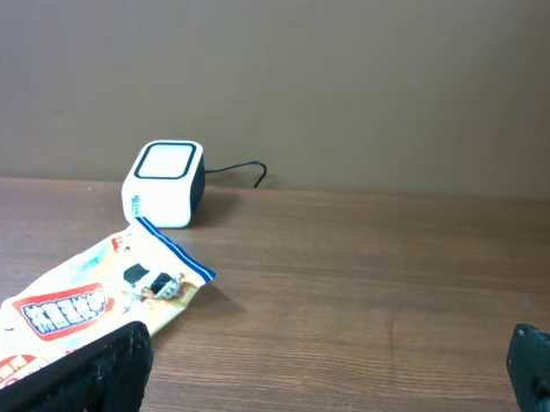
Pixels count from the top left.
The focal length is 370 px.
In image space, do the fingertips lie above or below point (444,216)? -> below
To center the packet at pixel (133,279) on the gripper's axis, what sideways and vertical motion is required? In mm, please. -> left by 180 millimetres, down by 131 millimetres
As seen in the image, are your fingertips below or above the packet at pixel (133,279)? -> below
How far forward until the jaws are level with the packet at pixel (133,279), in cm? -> 20.4 centimetres
